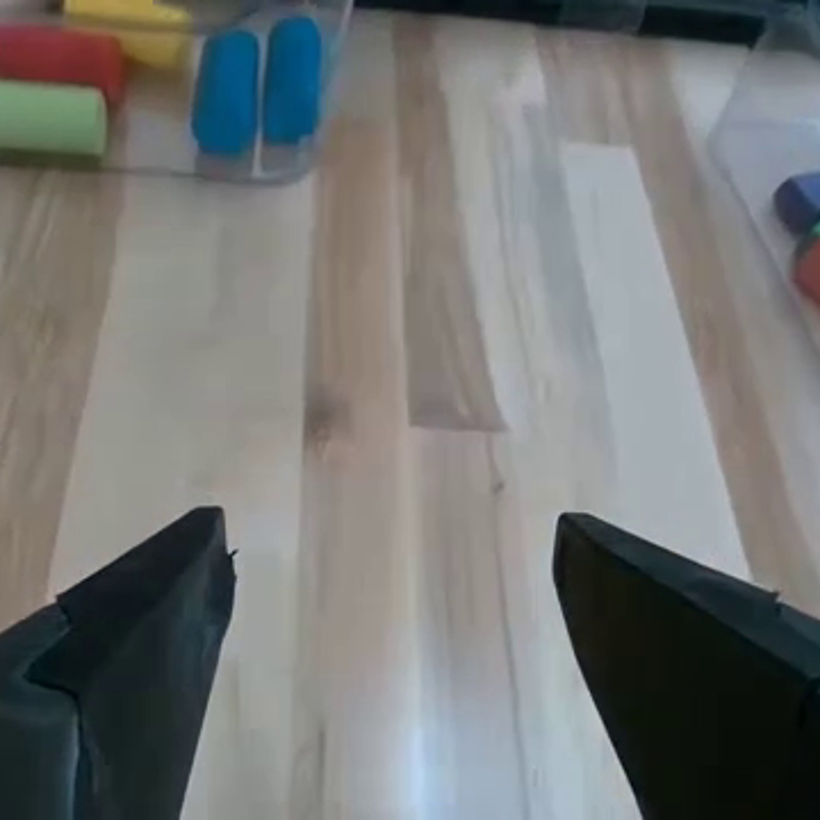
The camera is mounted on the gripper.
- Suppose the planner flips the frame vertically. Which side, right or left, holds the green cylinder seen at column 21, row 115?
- Left
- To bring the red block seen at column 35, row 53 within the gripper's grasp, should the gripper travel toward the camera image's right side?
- No
